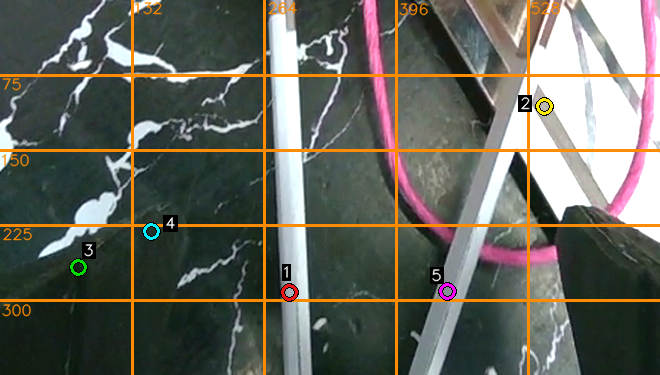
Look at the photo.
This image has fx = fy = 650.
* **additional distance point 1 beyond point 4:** 52 mm.
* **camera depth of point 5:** 186 mm.
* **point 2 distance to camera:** 187 mm.
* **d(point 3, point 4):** 28 mm.
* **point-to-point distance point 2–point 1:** 92 mm.
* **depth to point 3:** 108 mm.
